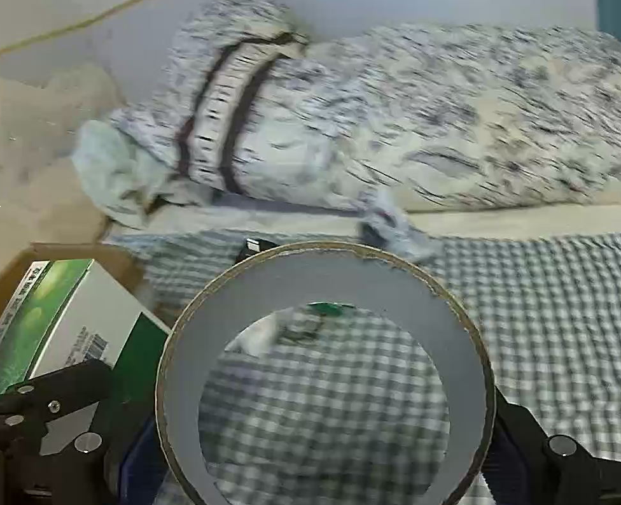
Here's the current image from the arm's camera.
Question: If I'm looking through this camera, how far away is the point at (x=497, y=110)?
Answer: 22.6 in

Question: Depth to the point at (x=285, y=81), please.
Answer: 25.4 in

Question: From where this photo was taken, how far away is the point at (x=174, y=152)?
Answer: 26.5 in

Question: How far back from the lens is the point at (x=402, y=48)?
Answer: 27.2 in

Question: depth of the point at (x=72, y=232)
Answer: 26.7 in

